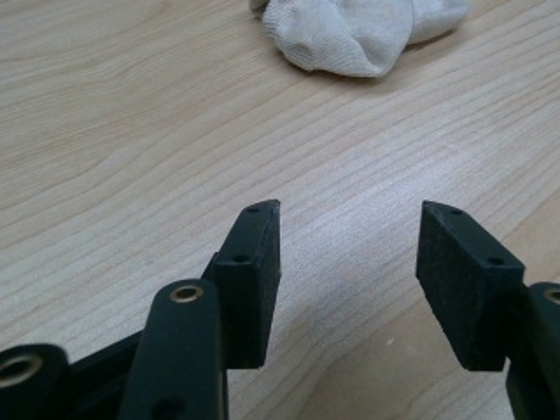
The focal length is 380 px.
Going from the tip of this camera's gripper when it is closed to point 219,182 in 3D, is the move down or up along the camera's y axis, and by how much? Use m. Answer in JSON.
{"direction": "up", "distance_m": 0.018}

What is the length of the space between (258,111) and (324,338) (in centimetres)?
10.4

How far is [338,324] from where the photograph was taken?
0.121m

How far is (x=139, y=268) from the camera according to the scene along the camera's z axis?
13.8 cm

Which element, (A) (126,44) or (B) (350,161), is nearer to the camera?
(B) (350,161)

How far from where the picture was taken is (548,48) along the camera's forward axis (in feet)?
0.590

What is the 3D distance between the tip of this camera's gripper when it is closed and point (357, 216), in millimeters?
30

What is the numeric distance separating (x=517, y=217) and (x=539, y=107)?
0.205 ft

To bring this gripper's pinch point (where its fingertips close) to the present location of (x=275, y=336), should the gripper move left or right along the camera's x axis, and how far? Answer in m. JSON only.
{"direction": "left", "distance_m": 0.021}

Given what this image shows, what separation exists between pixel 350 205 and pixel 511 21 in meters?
0.148

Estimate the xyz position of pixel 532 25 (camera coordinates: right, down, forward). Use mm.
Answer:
(135, -99, 190)

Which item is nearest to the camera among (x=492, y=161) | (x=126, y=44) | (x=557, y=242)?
(x=557, y=242)

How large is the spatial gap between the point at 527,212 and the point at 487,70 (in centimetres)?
8.0

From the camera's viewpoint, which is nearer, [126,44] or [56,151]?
[56,151]

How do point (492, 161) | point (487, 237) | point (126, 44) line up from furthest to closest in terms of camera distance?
1. point (126, 44)
2. point (492, 161)
3. point (487, 237)

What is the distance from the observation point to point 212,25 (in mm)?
210

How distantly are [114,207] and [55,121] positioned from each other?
2.40 inches

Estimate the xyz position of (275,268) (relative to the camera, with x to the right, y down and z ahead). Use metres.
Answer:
(-0.001, 0.015, 0.095)

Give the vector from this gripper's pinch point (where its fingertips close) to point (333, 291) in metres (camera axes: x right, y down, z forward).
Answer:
(-0.002, 0.020, 0.014)

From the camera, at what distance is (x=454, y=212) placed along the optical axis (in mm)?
89

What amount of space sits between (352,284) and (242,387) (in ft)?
0.154

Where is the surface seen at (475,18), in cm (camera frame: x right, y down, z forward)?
(10.6, -10.4, 19.6)

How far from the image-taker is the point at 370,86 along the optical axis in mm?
175

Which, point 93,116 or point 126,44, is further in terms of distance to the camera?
point 126,44

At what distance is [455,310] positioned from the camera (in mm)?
78

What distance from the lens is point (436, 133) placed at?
15.7 cm

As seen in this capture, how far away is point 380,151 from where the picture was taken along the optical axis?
15.5 cm
